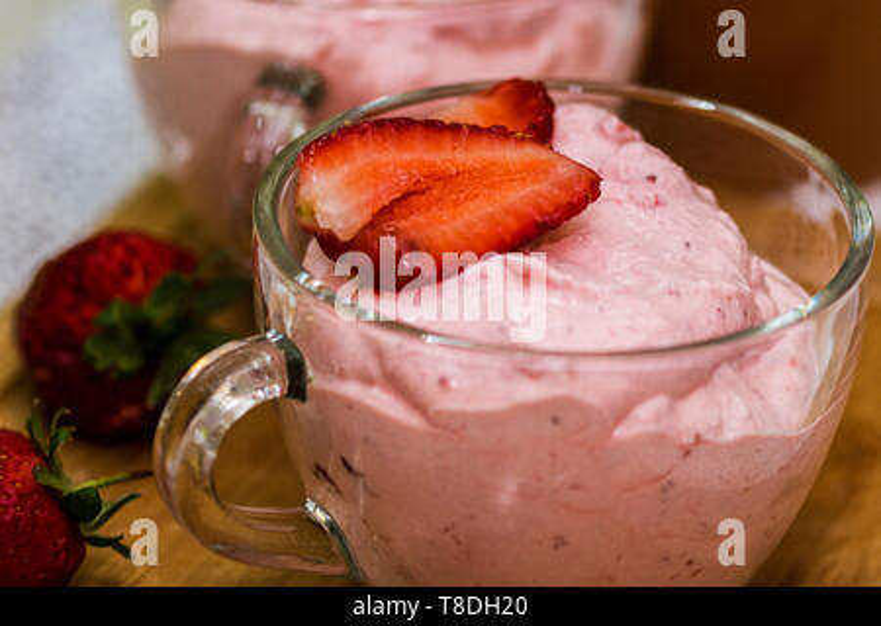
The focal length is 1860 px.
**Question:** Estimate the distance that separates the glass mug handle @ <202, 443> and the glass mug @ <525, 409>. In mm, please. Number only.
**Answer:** 50

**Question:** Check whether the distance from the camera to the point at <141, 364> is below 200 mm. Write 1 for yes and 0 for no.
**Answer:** 0

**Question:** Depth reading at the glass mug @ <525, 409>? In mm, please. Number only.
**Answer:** 260

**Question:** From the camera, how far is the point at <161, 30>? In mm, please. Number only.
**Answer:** 393

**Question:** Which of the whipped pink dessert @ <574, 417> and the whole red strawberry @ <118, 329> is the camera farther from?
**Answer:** whole red strawberry

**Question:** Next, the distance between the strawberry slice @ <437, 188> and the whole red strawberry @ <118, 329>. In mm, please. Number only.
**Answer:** 89

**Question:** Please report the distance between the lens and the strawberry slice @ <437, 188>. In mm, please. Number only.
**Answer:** 286

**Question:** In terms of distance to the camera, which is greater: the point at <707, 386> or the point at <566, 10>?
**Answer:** point at <566, 10>

